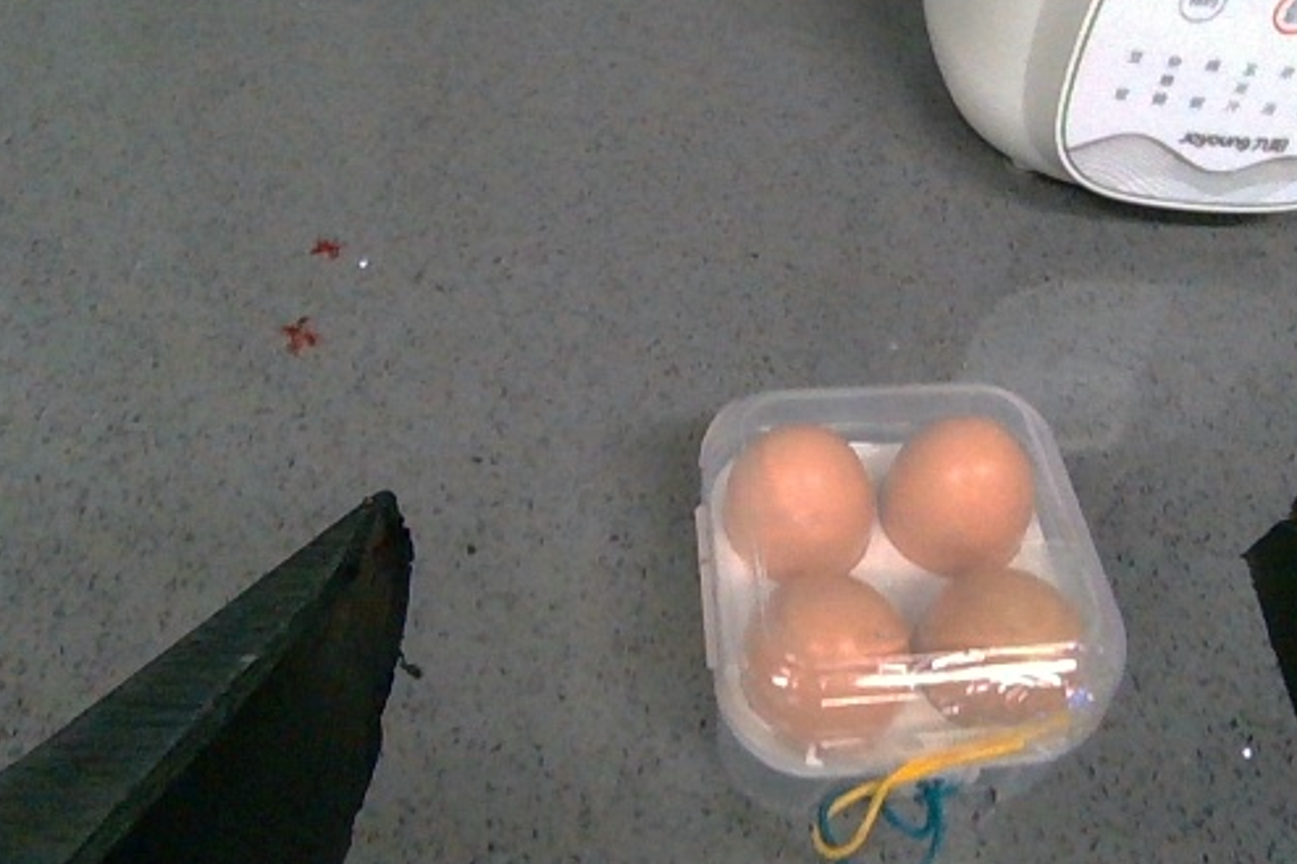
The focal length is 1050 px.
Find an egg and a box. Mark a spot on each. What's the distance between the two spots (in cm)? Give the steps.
Egg: pixel (962, 481), depth ≈ 29.4 cm
Box: pixel (823, 710), depth ≈ 24.7 cm
Difference across the image ≈ 6.3 cm
Depth difference = 29.4 − 24.7 = 4.7 cm
Total distance = √(difference across the image² + depth difference²) = √(6.3² + 4.7²) = 7.9 cm
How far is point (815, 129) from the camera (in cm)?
52.9
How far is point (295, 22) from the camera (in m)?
0.570
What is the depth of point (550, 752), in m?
0.281
